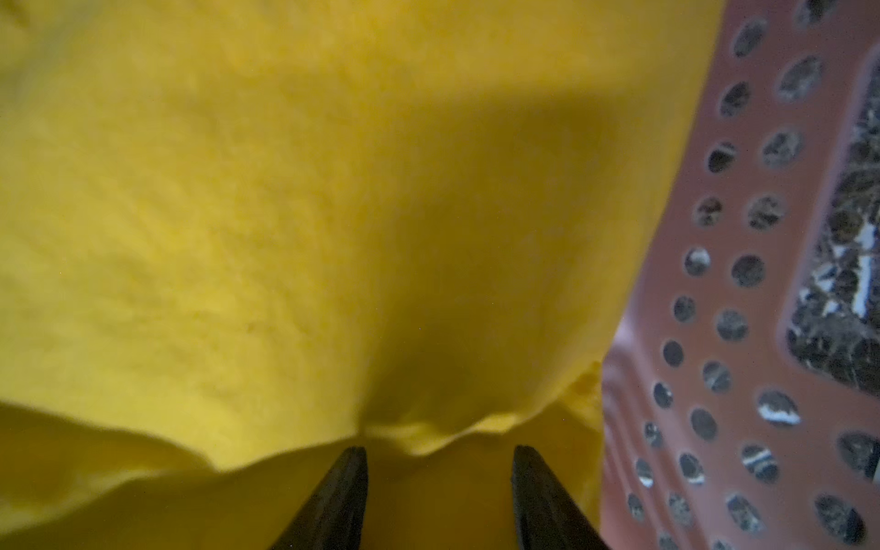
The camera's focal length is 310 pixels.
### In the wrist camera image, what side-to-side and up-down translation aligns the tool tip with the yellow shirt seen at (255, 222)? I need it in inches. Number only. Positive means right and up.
[-1.5, 2.7]

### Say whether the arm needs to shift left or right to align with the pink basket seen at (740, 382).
right

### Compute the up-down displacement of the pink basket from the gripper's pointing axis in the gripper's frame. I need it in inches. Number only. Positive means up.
1.1

